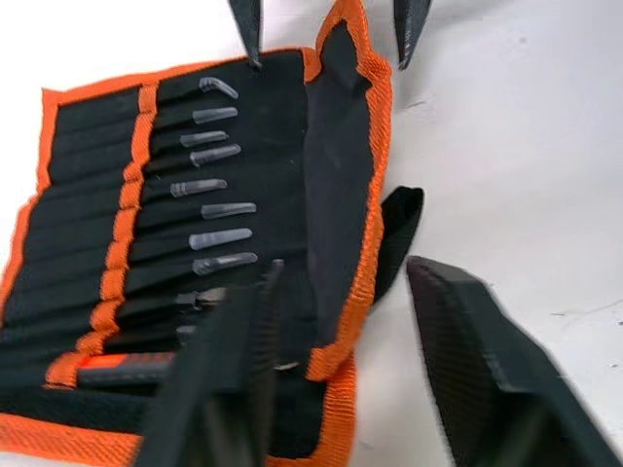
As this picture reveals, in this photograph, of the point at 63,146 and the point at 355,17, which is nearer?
the point at 355,17

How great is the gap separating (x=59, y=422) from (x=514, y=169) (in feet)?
0.61

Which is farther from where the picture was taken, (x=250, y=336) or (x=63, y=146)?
(x=63, y=146)

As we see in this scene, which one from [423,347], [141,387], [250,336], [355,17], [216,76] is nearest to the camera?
[250,336]

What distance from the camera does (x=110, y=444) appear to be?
112 mm

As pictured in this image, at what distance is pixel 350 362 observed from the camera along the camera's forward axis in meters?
0.13

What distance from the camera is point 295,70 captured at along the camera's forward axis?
199 millimetres

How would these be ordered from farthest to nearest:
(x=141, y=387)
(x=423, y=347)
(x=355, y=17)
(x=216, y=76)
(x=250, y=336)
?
(x=216, y=76) → (x=355, y=17) → (x=141, y=387) → (x=423, y=347) → (x=250, y=336)

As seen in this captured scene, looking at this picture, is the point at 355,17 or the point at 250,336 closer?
the point at 250,336

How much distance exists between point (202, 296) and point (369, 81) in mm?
101

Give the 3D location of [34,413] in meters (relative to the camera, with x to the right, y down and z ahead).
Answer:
(-0.092, 0.060, 0.125)

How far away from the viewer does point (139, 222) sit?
6.93 inches

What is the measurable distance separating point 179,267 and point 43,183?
121 millimetres

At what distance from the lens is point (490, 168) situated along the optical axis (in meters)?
0.16

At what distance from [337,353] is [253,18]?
146mm

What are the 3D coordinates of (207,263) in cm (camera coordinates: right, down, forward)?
(-3.9, 1.2, 14.5)

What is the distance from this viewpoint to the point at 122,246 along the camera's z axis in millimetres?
171

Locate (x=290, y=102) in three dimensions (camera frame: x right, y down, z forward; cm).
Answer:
(-1.1, -6.5, 19.2)

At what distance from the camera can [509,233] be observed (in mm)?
143

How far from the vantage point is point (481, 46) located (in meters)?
0.19

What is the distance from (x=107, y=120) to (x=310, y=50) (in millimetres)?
120

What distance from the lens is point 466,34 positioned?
0.20m

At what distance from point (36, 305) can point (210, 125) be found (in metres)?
0.11
